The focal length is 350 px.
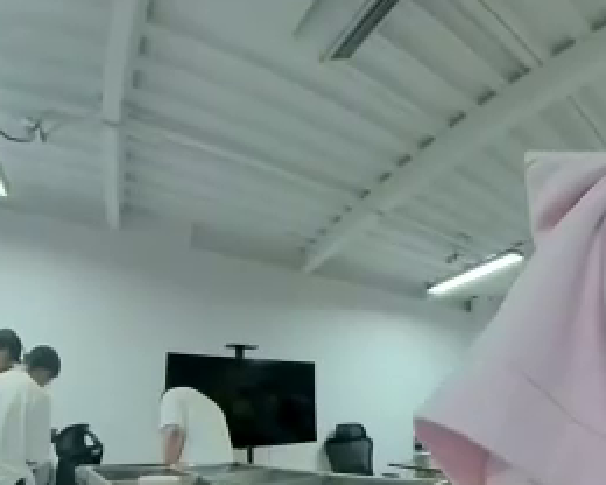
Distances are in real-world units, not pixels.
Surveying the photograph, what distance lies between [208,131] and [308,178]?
77.7 cm

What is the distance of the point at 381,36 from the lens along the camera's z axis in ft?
5.617

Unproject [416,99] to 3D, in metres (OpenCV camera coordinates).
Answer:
(0.590, -0.855, 2.005)

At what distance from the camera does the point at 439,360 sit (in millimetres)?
4161

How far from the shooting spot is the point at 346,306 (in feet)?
12.987

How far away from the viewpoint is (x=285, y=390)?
9.547ft

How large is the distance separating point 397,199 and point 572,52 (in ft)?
4.824

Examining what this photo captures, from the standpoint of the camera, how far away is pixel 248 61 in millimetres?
1992

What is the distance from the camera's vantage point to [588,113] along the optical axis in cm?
169.2

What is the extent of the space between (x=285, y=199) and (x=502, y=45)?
78.74 inches

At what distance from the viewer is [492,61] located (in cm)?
165.6

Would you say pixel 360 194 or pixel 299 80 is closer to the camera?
pixel 299 80

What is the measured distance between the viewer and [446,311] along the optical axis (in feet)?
14.902

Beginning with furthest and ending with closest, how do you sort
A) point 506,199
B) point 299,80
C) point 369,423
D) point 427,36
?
point 369,423 > point 506,199 > point 299,80 > point 427,36

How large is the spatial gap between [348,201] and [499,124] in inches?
58.32

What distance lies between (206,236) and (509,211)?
9.248ft

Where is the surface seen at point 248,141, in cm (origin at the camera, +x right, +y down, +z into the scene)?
(-37.7, -67.1, 255.3)

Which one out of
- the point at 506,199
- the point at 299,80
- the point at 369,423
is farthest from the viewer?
the point at 369,423

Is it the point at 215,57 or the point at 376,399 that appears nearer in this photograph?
the point at 215,57

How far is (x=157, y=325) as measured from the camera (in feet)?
10.400

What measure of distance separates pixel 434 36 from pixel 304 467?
3490mm

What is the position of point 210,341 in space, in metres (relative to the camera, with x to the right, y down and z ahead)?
(-0.857, 0.847, 3.287)

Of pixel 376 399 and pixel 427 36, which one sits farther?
pixel 376 399
